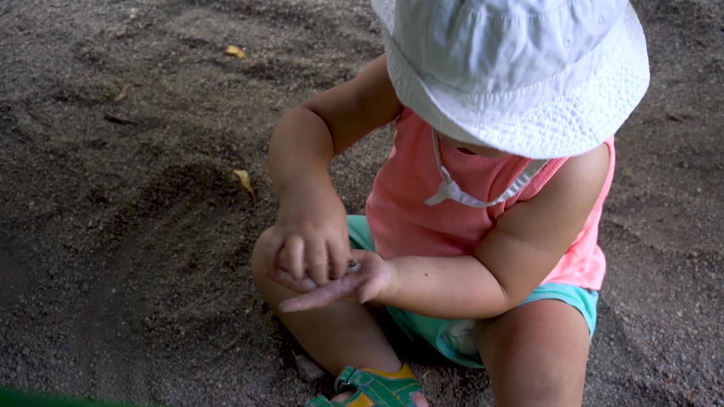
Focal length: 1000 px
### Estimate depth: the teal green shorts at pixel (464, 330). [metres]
~0.987 metres

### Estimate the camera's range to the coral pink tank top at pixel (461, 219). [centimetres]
~95.0 centimetres

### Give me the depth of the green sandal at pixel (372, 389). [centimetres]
~96.8 centimetres

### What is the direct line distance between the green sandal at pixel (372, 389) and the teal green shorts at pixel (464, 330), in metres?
~0.108 metres

